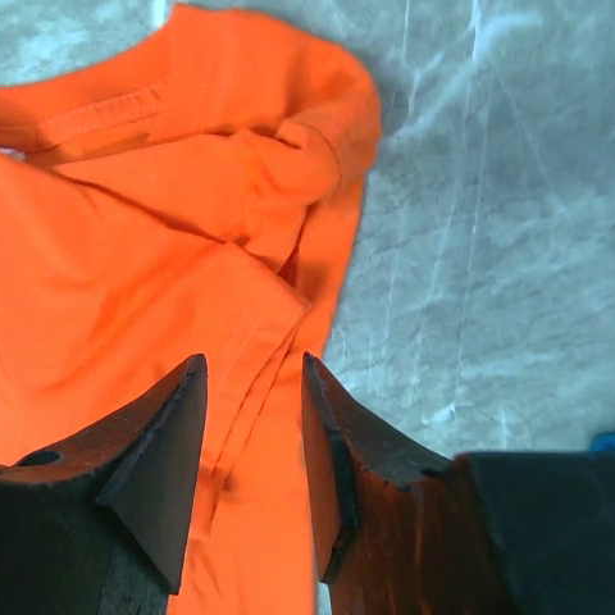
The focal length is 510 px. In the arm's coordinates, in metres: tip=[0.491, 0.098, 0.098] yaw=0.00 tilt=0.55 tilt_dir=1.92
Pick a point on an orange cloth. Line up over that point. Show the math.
Orange cloth: at (173, 221)
Going straight down, the gripper lands at: (290, 297)
Offset right in the image ≈ -0.054 m
Offset up in the image ≈ 0.027 m
Image right, in the arm's axes = (cos(yaw), sin(yaw)) = (cos(0.00), sin(0.00)) = (1.000, 0.000)
Image up, in the arm's axes = (-sin(yaw), cos(yaw)) = (0.000, 1.000)
Move = offset right · image right + offset up · image up = -0.054 · (1.000, 0.000) + 0.027 · (0.000, 1.000) = (-0.054, 0.027) m
Target = tip + move = (0.491, 0.098) + (-0.054, 0.027) = (0.437, 0.125) m
Length of the move = √((-0.054)² + 0.027²) = 0.060 m
Lined up to begin with (within 0.02 m)? 0.060 ≥ 0.02, so no
